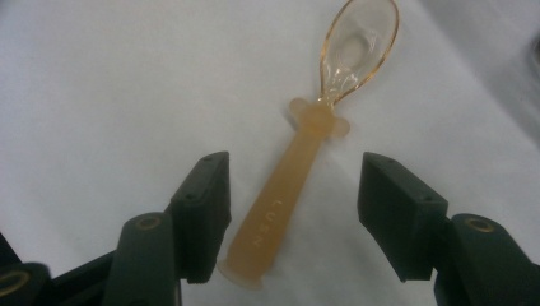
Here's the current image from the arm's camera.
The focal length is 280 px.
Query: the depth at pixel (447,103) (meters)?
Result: About 0.125 meters.
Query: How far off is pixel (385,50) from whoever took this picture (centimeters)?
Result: About 12.7 centimeters.
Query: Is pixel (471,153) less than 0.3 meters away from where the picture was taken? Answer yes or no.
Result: Yes.
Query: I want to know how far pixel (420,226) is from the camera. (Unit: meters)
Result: About 0.068 meters.
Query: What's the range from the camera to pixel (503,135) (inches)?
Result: About 4.9 inches.
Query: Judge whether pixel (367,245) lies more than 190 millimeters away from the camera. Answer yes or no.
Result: No.
